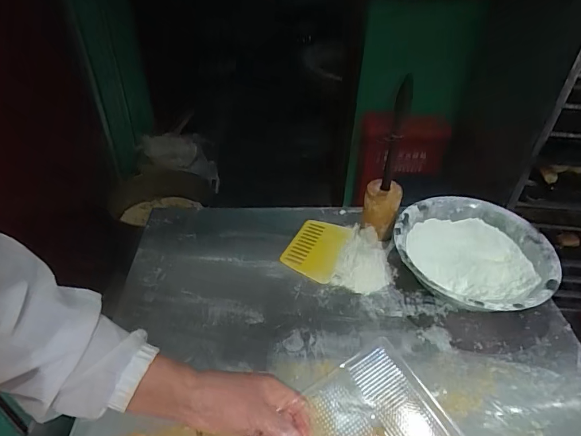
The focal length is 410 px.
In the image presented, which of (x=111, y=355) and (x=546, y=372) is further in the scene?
(x=546, y=372)

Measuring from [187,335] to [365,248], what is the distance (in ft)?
1.27

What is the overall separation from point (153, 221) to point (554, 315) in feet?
2.69

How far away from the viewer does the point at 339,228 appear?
90.6 cm

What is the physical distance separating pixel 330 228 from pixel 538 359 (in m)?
0.45

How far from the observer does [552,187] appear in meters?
1.24

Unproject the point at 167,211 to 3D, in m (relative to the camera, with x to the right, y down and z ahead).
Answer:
(-0.287, -0.015, 0.947)

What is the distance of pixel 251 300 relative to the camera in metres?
0.75

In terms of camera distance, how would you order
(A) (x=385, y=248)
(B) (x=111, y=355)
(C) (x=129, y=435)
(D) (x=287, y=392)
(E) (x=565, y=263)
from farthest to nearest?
(E) (x=565, y=263), (A) (x=385, y=248), (C) (x=129, y=435), (D) (x=287, y=392), (B) (x=111, y=355)

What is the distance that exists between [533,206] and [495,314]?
2.420 feet

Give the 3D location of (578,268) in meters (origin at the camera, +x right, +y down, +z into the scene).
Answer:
(1.036, 0.181, 1.461)

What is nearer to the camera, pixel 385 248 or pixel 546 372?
pixel 546 372

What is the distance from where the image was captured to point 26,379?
1.165 ft

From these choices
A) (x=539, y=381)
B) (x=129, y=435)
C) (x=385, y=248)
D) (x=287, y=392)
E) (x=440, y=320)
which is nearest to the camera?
(x=287, y=392)

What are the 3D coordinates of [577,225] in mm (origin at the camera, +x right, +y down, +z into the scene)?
(952, 26, 1349)

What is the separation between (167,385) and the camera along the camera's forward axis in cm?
39.1

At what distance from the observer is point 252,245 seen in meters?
0.86

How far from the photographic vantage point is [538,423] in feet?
1.92

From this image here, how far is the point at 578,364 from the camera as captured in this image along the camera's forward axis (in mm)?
665

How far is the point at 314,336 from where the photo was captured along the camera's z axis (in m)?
0.69

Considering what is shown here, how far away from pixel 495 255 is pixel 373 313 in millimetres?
283

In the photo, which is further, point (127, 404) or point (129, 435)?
point (129, 435)
